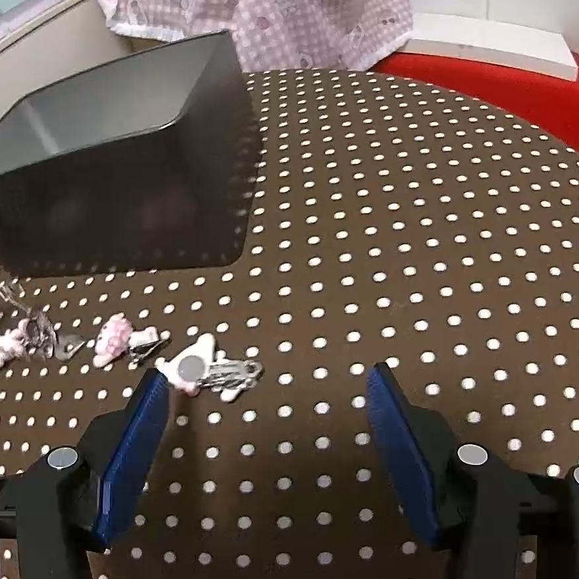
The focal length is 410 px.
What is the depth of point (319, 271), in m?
0.159
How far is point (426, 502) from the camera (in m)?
0.064
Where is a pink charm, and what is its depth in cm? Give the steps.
Pixel: (113, 340)
Edge pixels: (104, 366), (122, 313)
Size in pixels = sqrt((122 - 104)^2 + (366 - 313)^2) = 56 px
Real size ≈ 2.2 cm
Distance = focal length * real size / size in pixels = 410 * 2.2 / 56 = 16.1 cm
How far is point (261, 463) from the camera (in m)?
0.119
